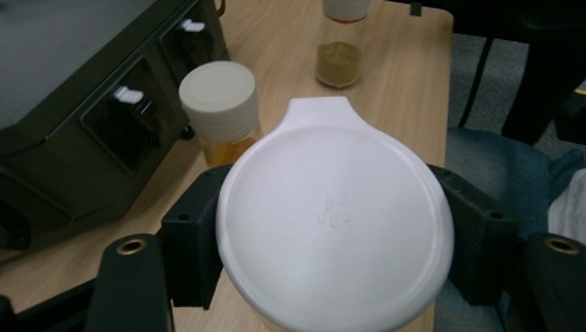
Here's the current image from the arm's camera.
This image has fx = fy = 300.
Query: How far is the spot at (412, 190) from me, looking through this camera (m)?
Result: Roughly 0.083 m from the viewpoint.
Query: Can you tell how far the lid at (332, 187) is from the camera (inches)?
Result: I'd say 3.3 in.
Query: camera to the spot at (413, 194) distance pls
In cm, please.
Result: The depth is 8.2 cm.
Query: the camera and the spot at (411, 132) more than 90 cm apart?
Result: no
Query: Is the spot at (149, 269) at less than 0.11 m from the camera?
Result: yes
